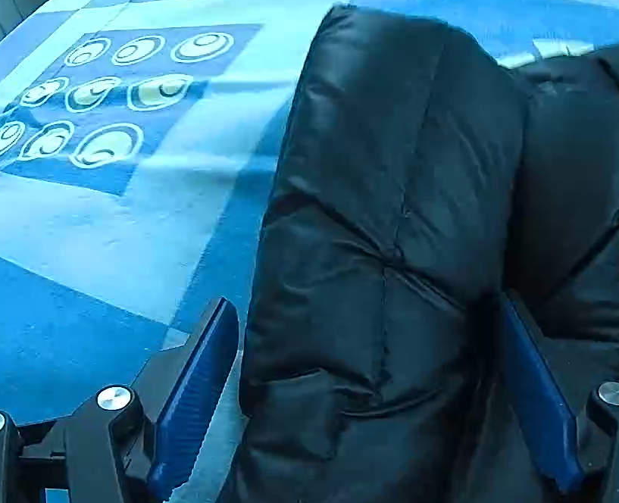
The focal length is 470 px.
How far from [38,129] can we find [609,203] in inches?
10.31

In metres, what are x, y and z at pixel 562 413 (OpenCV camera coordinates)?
(0.042, 0.029, 0.068)

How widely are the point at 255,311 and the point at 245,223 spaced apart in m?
0.06

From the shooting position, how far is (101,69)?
242mm

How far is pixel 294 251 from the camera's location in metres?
0.10

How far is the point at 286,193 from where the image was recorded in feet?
0.34

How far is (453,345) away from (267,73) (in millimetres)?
155

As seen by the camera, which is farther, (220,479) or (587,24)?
(587,24)

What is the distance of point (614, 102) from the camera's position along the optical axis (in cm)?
12.3

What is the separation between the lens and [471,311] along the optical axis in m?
0.10

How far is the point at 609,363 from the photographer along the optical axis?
0.307ft

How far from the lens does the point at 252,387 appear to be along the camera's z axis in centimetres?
9.8

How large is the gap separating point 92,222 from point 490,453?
0.15 metres

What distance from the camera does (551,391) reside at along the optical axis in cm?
7.4

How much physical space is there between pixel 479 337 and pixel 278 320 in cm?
4.6

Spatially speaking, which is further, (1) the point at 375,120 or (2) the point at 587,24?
(2) the point at 587,24

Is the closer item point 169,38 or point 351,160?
point 351,160

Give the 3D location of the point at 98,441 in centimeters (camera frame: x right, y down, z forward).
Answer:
(-3.5, 3.2, 6.6)

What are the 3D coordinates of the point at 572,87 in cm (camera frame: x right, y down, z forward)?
(8.8, -5.4, 13.2)

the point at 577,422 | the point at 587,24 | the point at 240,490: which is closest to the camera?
the point at 577,422

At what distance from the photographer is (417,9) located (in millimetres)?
217

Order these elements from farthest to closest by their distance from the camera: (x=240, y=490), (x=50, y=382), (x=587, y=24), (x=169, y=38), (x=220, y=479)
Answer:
(x=169, y=38) > (x=587, y=24) > (x=50, y=382) > (x=220, y=479) > (x=240, y=490)

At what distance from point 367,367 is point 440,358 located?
0.02 m
